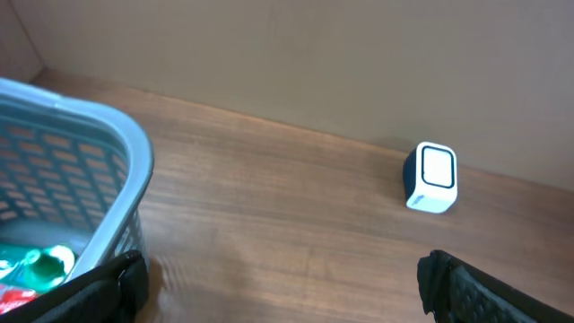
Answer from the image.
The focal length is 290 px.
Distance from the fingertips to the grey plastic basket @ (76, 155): 28.0 cm.
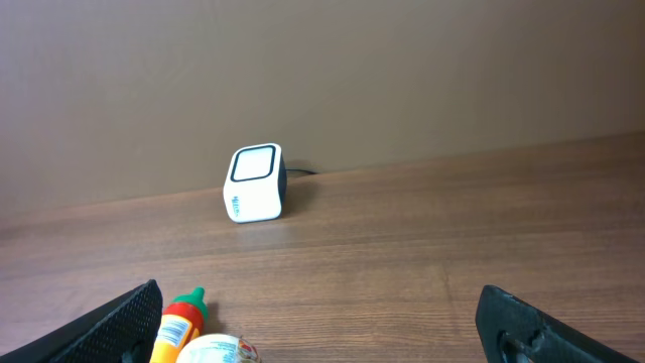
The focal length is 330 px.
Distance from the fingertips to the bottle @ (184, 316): 26.5 cm.
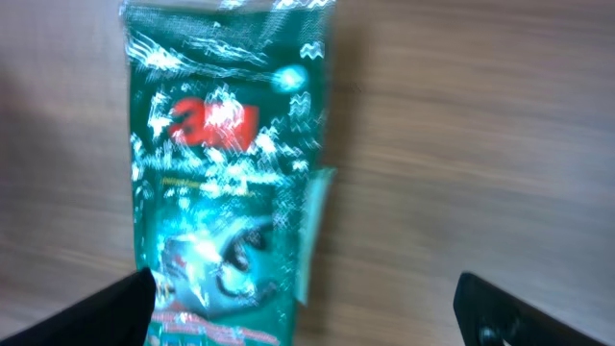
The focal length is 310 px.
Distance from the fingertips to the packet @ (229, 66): 14.7 cm.
